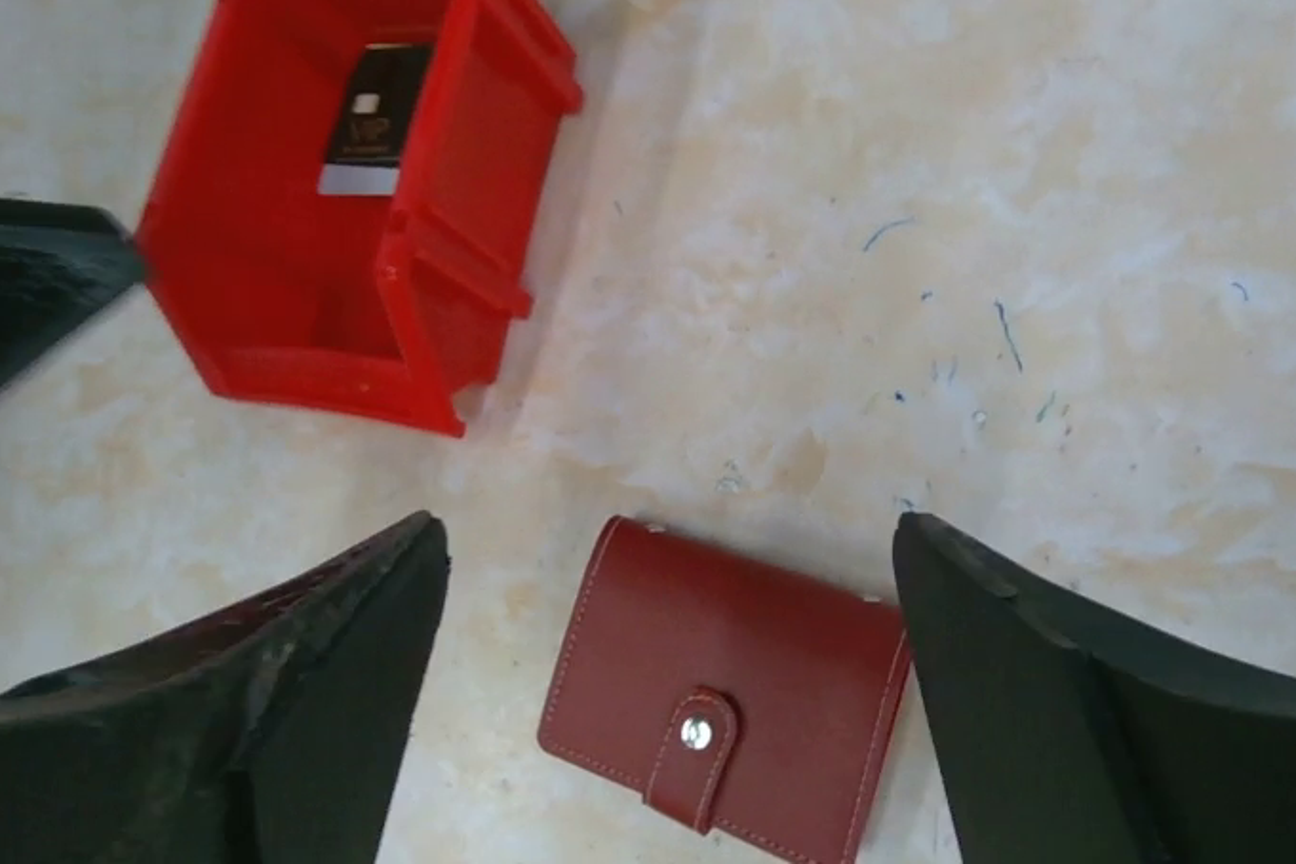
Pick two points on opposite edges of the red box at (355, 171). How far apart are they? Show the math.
Actual span ≈ 13.1 cm
Opposite edges: (175, 126), (533, 216)
Apparent span = sqrt((533 - 175)^2 + (216 - 126)^2) = 369 px
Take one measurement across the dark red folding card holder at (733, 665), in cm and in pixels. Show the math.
Actual span ≈ 10.3 cm
Opposite edges: (564, 643), (885, 746)
Apparent span = sqrt((885 - 564)^2 + (746 - 643)^2) = 337 px
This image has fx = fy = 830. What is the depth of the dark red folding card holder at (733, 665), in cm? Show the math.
Depth = focal length * actual span / apparent span = 830 * 10.3 / 337 = 25.4 cm
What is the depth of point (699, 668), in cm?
24.8
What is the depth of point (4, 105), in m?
0.478
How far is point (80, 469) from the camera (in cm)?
38.3
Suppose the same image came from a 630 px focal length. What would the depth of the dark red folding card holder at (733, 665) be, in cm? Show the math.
Depth = focal length * actual span / apparent span = 630 * 10.3 / 337 = 19.3 cm
